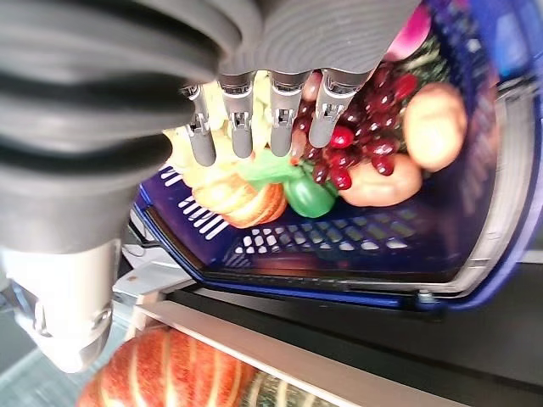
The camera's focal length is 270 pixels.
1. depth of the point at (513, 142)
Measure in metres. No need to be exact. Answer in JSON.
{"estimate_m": 0.16}
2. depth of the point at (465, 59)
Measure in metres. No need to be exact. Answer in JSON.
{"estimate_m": 0.22}
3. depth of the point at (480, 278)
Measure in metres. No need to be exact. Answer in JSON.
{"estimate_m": 0.20}
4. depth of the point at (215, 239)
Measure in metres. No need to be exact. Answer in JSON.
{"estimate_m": 0.51}
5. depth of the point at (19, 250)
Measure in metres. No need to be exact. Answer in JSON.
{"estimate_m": 0.11}
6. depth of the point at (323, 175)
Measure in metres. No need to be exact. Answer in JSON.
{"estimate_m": 0.36}
